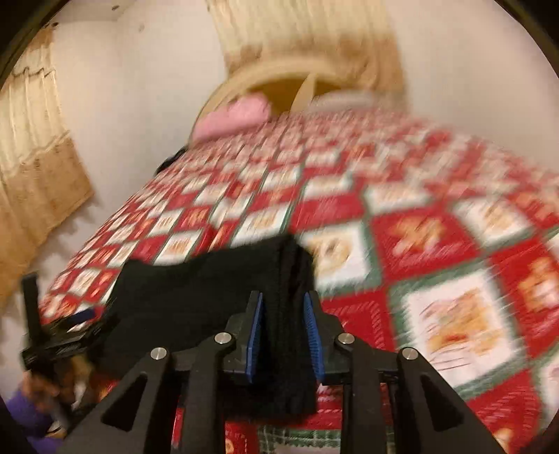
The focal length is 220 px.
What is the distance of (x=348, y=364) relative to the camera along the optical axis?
65mm

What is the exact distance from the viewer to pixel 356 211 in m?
0.231

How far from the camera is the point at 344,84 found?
129.9 cm

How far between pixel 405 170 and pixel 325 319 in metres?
0.358

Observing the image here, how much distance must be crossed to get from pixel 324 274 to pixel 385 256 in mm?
53

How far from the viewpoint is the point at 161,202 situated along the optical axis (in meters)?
0.558

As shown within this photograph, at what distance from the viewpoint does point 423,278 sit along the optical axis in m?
0.131

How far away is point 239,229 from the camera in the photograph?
1.002ft

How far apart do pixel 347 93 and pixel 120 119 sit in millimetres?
2018

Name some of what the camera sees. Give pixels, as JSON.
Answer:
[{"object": "pants", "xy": [196, 290]}]

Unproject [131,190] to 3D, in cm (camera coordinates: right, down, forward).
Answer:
(-139.4, -46.1, 160.8)

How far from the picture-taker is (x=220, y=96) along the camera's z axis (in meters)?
1.481

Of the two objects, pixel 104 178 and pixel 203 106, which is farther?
pixel 203 106

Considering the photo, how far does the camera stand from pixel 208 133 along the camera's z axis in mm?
1330

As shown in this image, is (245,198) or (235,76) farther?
(235,76)

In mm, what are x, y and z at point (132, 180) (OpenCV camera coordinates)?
(-1402, -568, 1612)

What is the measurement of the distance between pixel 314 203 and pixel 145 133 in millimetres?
2340

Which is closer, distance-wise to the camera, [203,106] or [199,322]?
[199,322]
